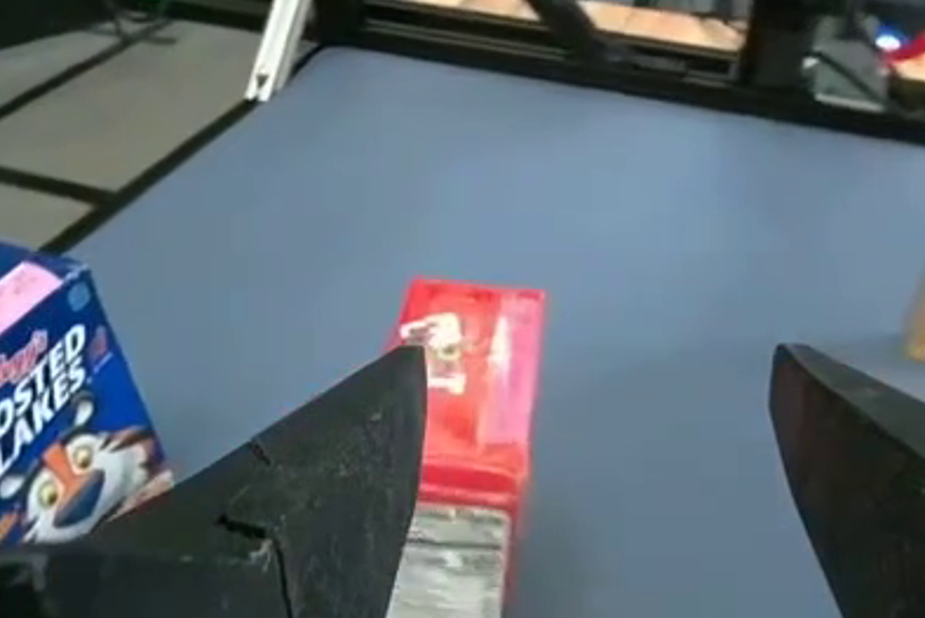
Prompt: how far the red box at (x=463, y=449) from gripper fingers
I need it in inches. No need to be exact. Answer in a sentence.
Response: Distance from the claw tips to the red box at (x=463, y=449) is estimated at 3 in.

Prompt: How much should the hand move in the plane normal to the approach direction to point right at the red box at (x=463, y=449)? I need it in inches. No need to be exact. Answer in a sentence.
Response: To center the red box at (x=463, y=449) on the tool axis, the gripper moves 1 in left and 2 in down.

